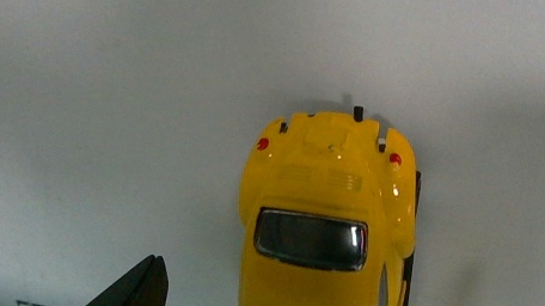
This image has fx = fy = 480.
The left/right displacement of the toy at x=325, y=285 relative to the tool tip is 5 millimeters to the left.
